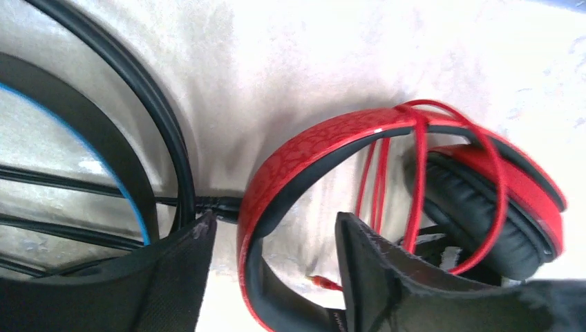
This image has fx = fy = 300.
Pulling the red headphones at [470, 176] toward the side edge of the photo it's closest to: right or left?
right
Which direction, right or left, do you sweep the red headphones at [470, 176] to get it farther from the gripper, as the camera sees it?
right
